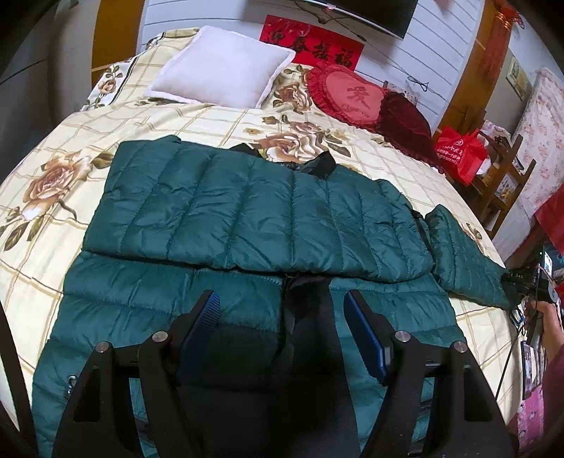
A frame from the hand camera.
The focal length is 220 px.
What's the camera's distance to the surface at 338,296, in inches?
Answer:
8
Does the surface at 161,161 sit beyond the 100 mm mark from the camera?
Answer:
Yes.
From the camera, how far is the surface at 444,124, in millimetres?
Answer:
944
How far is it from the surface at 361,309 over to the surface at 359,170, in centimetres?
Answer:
42
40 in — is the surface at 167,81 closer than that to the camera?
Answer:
Yes.
